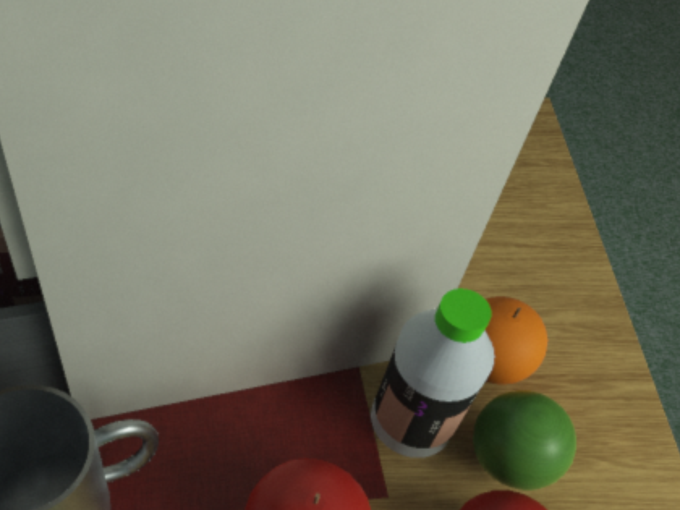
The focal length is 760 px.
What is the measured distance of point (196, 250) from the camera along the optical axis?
412mm

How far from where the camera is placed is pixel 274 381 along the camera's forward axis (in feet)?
1.817

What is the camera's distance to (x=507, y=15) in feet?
1.171

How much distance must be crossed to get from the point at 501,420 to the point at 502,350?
60 millimetres

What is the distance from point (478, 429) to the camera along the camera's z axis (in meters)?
0.513

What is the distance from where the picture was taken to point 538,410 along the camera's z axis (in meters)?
0.498

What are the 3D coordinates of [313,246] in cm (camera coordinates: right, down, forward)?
(-1.6, -0.5, 44.3)

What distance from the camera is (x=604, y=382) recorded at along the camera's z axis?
0.602m

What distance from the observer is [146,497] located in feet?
1.594

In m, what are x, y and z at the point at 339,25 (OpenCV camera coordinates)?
(-0.001, -0.096, 0.330)

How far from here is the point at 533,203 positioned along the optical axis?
0.718m

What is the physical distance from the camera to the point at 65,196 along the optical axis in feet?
1.155

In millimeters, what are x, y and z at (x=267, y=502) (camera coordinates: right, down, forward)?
(-41, 143, 432)
